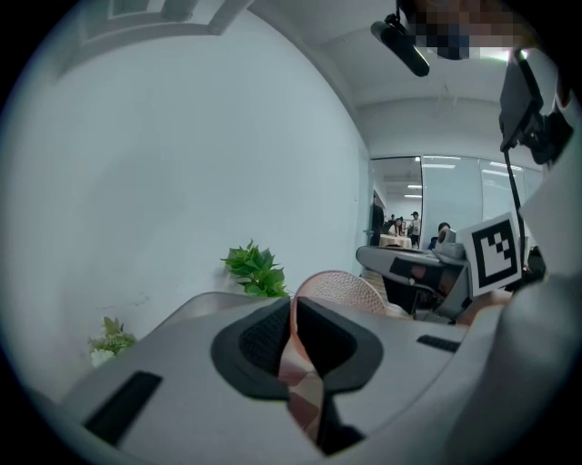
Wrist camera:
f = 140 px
> farther from camera: pixel (365, 214) or pixel (223, 241)?
pixel (365, 214)
> Would you say pixel (327, 313) is behind pixel (260, 117), depth-wise, from the camera's view?
No.
> i need the depth for pixel (400, 151)
(Unit: cm) Round it. Just the number.
162
> In this image, which is closer: pixel (277, 253) or pixel (261, 189)?
pixel (261, 189)
> How far do you reckon pixel (260, 117) is from pixel (277, 253), in cm? Round it. Just the number.
63
